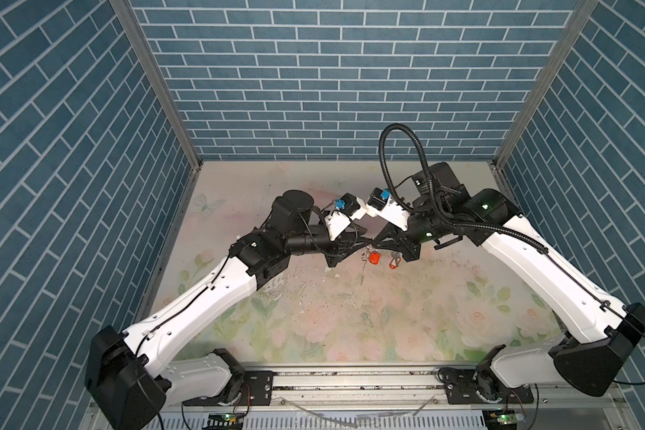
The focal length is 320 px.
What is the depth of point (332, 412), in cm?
72.5
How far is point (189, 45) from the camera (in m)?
0.918
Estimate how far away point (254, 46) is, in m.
0.921
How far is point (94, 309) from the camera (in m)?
0.743
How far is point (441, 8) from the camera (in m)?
0.844
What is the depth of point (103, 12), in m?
0.780
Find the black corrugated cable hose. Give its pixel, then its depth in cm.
(457, 224), 50.3 cm
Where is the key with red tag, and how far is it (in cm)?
(394, 263), 95.7 cm
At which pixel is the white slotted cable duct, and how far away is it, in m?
(253, 424), 0.713 m
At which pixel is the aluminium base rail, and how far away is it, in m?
(291, 388), 0.766 m
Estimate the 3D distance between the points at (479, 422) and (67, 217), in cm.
100.0
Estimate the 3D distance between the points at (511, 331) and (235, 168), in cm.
104.0
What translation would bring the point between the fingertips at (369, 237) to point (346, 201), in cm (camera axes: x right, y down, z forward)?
-5.1, -8.1, -10.3
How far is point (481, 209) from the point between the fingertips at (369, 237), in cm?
25.9
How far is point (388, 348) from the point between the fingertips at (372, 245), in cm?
31.6
